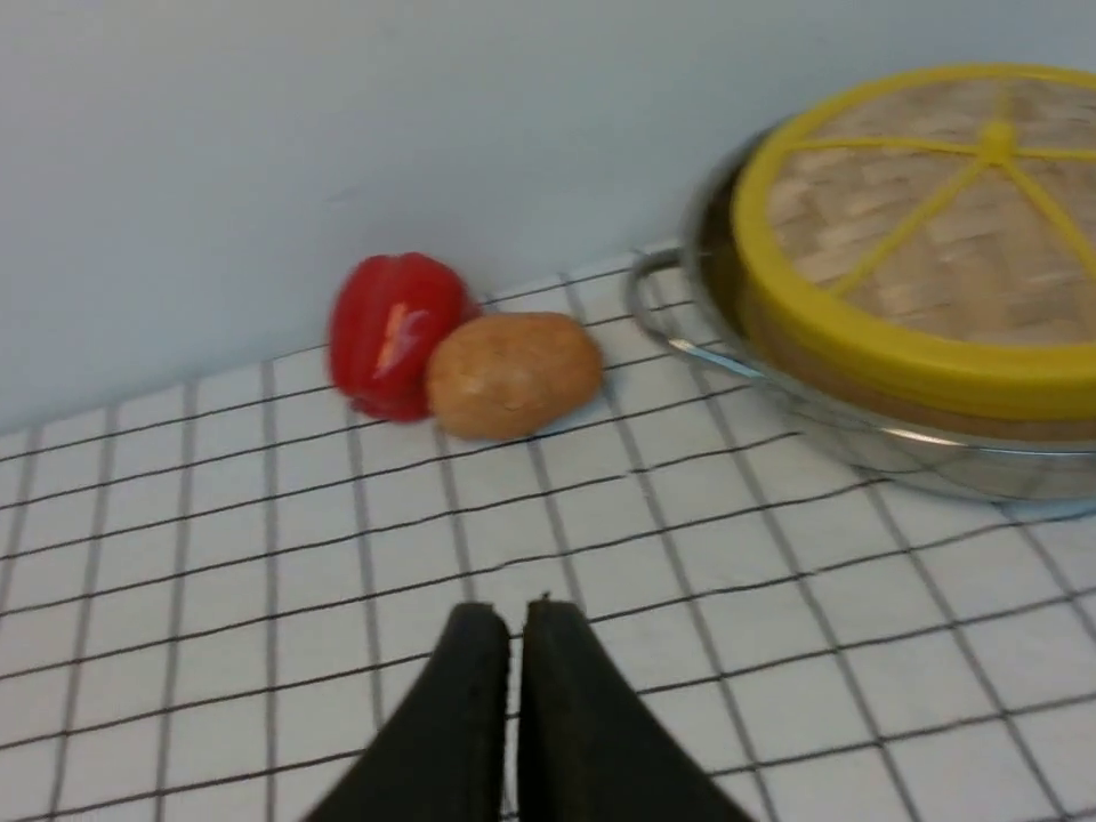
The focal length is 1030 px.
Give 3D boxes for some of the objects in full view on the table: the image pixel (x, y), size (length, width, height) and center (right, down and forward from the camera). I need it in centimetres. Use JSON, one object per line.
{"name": "brown potato", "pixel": [497, 376], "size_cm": [8.3, 3.9, 5.9], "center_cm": [-1.5, -1.0, 50.6]}

